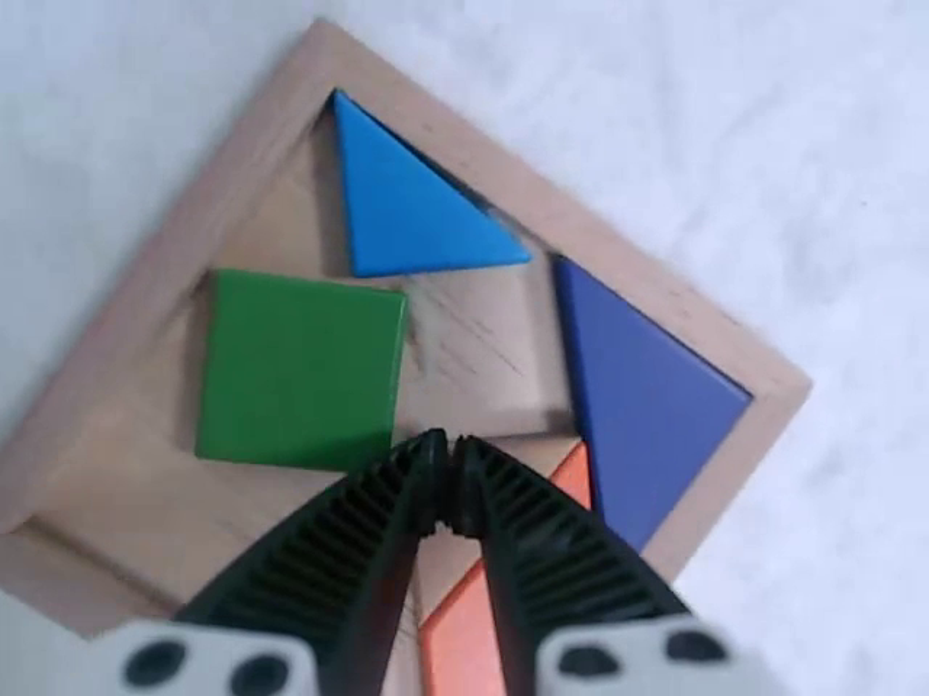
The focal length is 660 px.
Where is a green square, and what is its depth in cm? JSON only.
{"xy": [301, 371], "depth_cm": 12.8}
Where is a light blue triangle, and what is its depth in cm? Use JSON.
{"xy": [404, 203], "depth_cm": 12.7}
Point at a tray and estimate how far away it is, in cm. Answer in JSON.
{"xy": [176, 239], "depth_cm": 13.0}
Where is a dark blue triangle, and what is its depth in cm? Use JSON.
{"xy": [639, 396], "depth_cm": 13.2}
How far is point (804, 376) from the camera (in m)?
0.138
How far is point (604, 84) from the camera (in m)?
0.134
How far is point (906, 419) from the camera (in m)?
0.143
